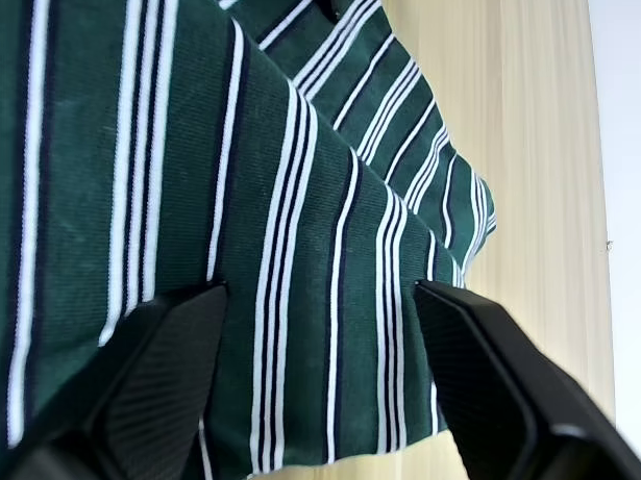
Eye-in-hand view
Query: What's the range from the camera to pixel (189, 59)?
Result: 0.084 m
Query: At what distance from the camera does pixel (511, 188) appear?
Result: 0.273 m
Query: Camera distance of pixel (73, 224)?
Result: 0.070 m
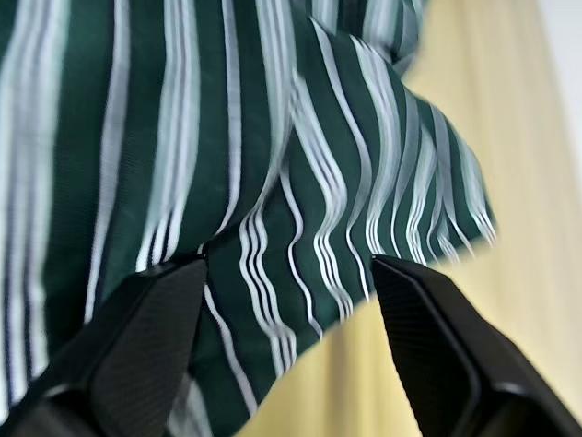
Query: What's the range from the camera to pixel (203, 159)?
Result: 0.088 m
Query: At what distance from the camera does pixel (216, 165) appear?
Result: 0.091 m
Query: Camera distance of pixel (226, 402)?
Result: 0.089 m
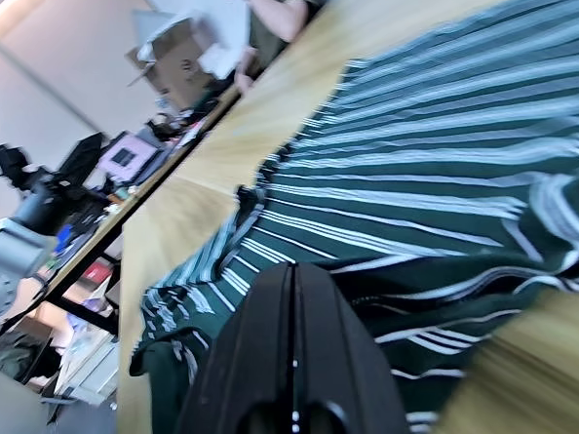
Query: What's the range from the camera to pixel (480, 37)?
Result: 0.261 m
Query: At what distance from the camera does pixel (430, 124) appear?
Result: 0.230 m
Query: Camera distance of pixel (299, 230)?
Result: 0.256 m
